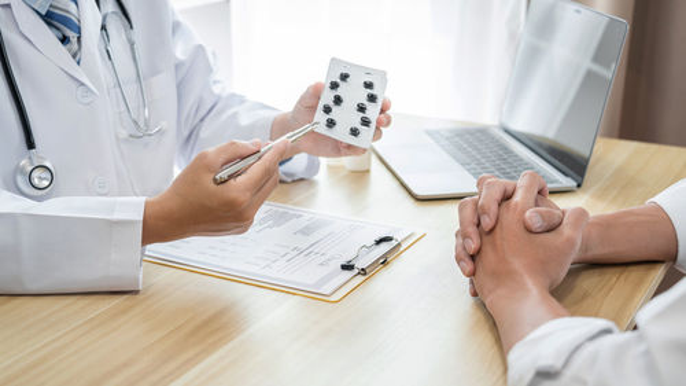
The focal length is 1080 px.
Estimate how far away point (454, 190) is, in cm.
126.3
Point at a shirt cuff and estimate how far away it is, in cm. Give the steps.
Position in the image: (126, 245)
Opposite edges: (124, 290), (131, 198)
Size in pixels = √((131 - 124)² + (290 - 198)²) = 92 px
True size ≈ 9.0 cm
Distance = focal length · true size / size in pixels = 1080 · 9.0 / 92 = 105.7 cm
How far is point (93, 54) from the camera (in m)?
1.208
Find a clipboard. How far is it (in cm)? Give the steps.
Position in the image: (292, 252)
Opposite edges: (144, 257), (421, 235)
Size in pixels = √((421 - 144)² + (257 - 235)²) = 278 px
True size ≈ 28.5 cm
Distance = focal length · true size / size in pixels = 1080 · 28.5 / 278 = 110.7 cm
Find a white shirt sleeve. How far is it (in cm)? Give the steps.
Position in the image: (218, 107)
Opposite edges: (172, 10), (290, 180)
Size in pixels = √((290 - 172)² + (180 - 10)²) = 207 px
True size ≈ 26.3 cm
Distance = focal length · true size / size in pixels = 1080 · 26.3 / 207 = 137.2 cm
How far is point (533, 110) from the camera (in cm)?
143.2
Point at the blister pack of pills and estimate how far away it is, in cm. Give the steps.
Position in the image: (350, 102)
Opposite edges: (345, 142), (356, 65)
Size in pixels = √((356 - 345)² + (142 - 65)²) = 78 px
True size ≈ 8.6 cm
Distance = focal length · true size / size in pixels = 1080 · 8.6 / 78 = 119.1 cm
